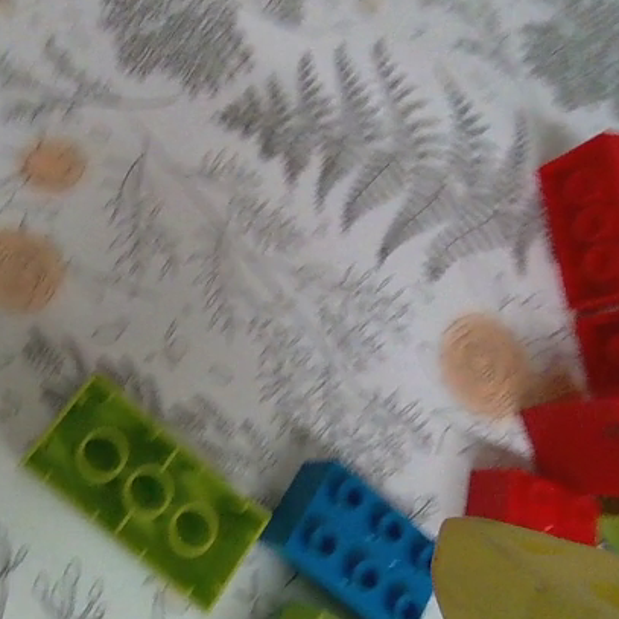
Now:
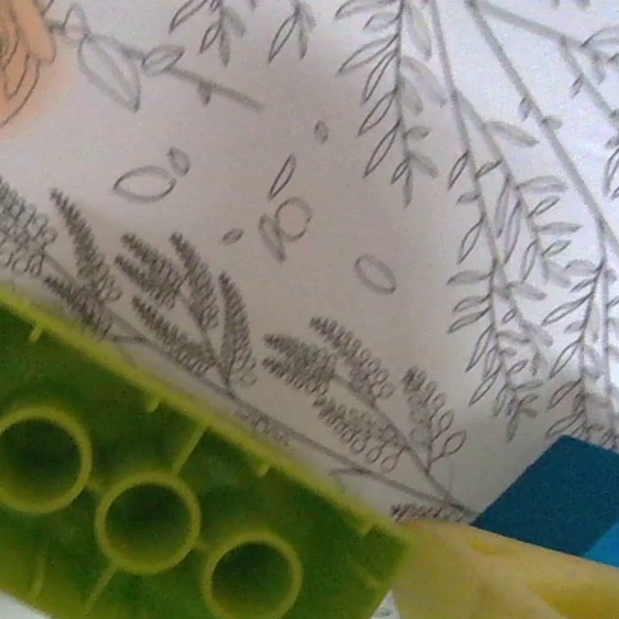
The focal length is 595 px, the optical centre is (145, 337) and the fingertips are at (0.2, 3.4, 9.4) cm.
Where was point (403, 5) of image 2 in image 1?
[218, 255]
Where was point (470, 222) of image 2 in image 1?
[261, 350]
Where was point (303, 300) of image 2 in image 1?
[187, 387]
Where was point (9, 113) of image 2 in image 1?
[43, 304]
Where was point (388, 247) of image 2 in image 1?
[224, 361]
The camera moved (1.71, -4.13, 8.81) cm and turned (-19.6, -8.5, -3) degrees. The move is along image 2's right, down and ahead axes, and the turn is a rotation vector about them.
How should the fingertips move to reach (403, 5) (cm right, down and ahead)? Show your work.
Same point in image 1: (218, 255)
Lens distortion: small
Corrected for the turn = (218, 255) rotated by (19.6, 8.5, 3) degrees = (336, 28)
Disparity in x = 336 − 403 = -67 px
Pixels from centre = 336 − 145 = 191 px
Depth = (focal length × move right − pixels from centre × move ahead) / disparity = (595 × 1.71 − 191 × 8.81) / (-67) = (1017.45 − 1682.71) / (-67) = -665.26 / (-67) = 9.9 cm
Right of the camera = (x − centre x) × depth / focal length = (403 − 145) × 9.9 / 595 = 4.3 cm
Down from the camera = (y − centre y) × depth / focal length = (5 − 337) × 9.9 / 595 = -5.5 cm
From the fingertips = (right, down, depth) − fingertips = (4.3, -5.5, 9.9) − (0.2, 3.4, 9.4) = (4.1, -8.9, 0.5) cm
Between the fingers? no
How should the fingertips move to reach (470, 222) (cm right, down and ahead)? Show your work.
Same point in image 1: (261, 350)
Lens distortion: small
Corrected for the turn = (261, 350) rotated by (19.6, 8.5, 3) degrees = (371, 145)
Disparity in x = 371 − 470 = -99 px
Pixels from centre = 371 − 145 = 226 px
Depth = (focal length × move right − pixels from centre × move ahead) / disparity = (595 × 1.71 − 226 × 8.81) / (-99) = (1017.45 − 1991.06) / (-99) = -973.61 / (-99) = 9.8 cm
Right of the camera = (x − centre x) × depth / focal length = (470 − 145) × 9.8 / 595 = 5.4 cm
Down from the camera = (y − centre y) × depth / focal length = (222 − 337) × 9.8 / 595 = -1.9 cm
From the fingertips = (right, down, depth) − fingertips = (5.4, -1.9, 9.8) − (0.2, 3.4, 9.4) = (5.2, -5.3, 0.4) cm
Between the fingers? no
